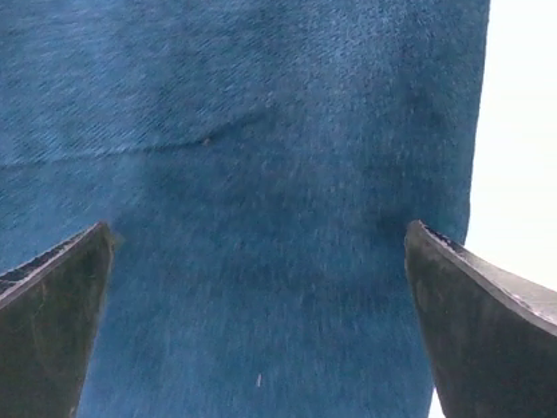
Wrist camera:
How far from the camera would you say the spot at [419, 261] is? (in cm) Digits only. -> 14.0
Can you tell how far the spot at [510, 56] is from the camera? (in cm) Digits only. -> 16.9
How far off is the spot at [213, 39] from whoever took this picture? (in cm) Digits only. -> 15.4
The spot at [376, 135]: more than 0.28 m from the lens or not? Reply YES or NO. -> NO
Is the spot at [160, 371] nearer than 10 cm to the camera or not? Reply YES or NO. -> NO
